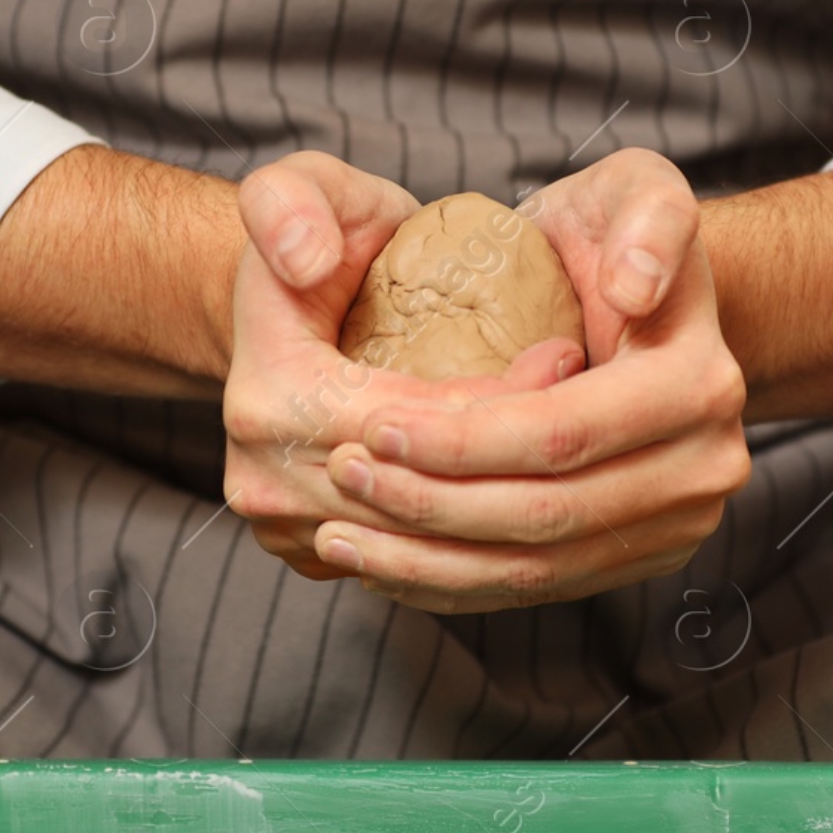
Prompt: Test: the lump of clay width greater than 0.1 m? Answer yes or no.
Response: No.

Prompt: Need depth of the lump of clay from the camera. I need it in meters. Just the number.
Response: 0.880

